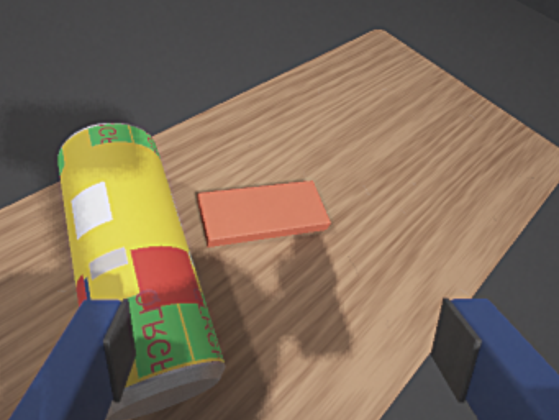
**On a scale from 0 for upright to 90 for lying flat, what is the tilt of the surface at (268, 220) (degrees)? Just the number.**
90

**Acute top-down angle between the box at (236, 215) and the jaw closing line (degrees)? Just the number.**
14

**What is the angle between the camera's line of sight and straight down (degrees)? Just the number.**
37

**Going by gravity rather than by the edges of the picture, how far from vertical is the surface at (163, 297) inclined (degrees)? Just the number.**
75

